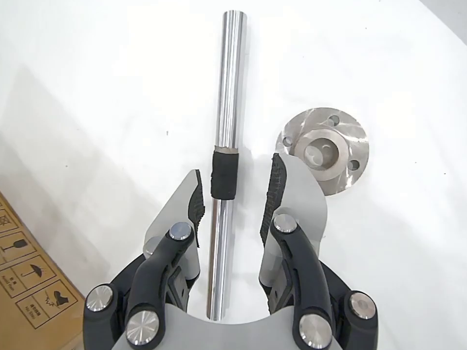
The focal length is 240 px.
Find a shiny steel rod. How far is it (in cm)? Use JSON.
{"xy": [230, 81], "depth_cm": 15.4}
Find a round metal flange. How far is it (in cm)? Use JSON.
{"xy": [322, 150], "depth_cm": 13.7}
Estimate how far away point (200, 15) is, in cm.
16.4
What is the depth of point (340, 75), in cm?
14.1
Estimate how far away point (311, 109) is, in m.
0.145
